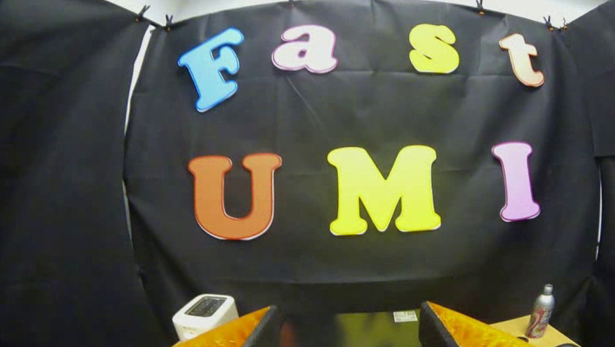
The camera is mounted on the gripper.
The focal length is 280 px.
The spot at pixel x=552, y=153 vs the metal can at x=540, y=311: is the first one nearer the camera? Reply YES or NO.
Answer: NO
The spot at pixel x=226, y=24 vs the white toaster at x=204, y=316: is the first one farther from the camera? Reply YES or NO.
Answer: YES
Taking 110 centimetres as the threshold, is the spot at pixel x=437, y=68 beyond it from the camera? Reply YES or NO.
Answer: NO
